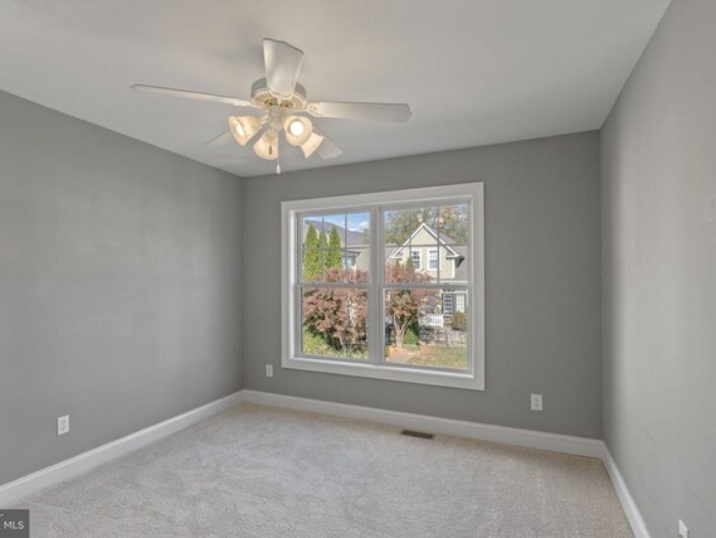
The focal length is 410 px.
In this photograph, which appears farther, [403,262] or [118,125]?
[403,262]

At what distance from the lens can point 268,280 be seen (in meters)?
4.31

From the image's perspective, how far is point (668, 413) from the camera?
1.75 metres

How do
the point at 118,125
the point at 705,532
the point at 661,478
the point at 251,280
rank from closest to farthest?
the point at 705,532
the point at 661,478
the point at 118,125
the point at 251,280

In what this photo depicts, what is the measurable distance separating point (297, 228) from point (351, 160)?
3.13ft

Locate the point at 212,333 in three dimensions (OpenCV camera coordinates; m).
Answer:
(-1.44, 0.63, 4.03)

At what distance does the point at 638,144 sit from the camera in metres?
2.16

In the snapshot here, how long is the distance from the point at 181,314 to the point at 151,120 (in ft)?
5.48

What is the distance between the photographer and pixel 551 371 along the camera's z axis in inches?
127

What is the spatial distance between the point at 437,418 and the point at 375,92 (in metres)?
2.65

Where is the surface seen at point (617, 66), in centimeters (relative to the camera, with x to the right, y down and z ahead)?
(135, -105, 220)

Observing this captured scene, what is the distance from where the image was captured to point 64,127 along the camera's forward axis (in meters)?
2.73

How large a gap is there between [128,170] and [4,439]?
1.98 metres

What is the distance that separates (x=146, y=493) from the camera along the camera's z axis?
2506 millimetres

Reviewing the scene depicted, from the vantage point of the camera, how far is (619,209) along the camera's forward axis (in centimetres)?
256

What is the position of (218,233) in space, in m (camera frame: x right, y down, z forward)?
(-1.40, -0.35, 4.10)

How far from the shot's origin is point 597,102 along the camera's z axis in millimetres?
2636

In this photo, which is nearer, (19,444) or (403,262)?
(19,444)

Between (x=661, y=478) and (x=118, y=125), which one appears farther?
(x=118, y=125)

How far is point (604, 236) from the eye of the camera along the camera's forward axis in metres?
2.99

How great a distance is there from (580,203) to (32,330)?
3856 millimetres

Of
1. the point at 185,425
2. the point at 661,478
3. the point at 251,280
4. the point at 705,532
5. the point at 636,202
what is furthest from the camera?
the point at 251,280

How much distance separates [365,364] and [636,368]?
7.34ft
